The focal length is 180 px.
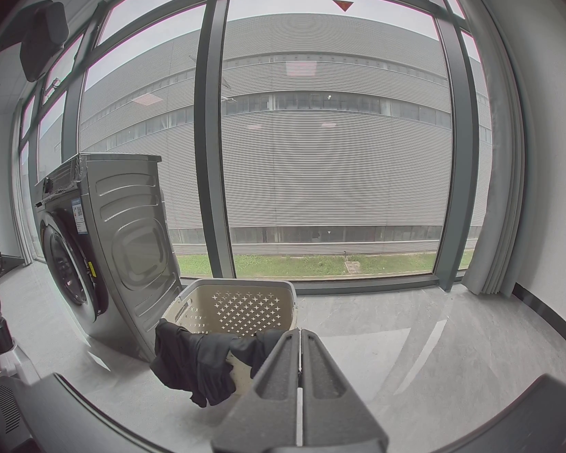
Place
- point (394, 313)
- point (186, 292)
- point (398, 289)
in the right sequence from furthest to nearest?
point (398, 289), point (394, 313), point (186, 292)

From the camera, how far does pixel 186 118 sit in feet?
2.88

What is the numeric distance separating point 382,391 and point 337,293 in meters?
0.62

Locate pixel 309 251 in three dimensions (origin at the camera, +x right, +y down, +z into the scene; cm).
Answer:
(15.9, 15.2, 104.9)

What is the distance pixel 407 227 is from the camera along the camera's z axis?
0.95 m

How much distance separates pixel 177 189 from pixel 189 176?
117 mm

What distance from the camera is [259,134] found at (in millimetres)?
886

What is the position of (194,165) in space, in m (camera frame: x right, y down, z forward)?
(-0.511, -0.354, 0.945)

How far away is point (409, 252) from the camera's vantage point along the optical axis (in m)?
1.00

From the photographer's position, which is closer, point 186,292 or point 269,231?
point 186,292

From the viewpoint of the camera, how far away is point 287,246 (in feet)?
3.45

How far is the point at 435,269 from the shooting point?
0.98 metres

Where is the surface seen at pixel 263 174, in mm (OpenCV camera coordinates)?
(-109, -282, 946)

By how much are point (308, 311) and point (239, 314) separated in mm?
421

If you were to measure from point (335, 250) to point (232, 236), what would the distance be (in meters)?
0.63

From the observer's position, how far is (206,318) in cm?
61.6

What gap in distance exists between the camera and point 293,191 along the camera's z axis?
37.73 inches

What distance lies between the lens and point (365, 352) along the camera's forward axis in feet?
1.95

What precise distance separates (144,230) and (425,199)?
1469 millimetres

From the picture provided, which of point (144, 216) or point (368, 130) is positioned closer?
point (144, 216)

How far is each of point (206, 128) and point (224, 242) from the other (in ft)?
1.99

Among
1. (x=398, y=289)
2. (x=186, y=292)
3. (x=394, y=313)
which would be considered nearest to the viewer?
(x=186, y=292)

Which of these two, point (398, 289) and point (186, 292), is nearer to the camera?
point (186, 292)
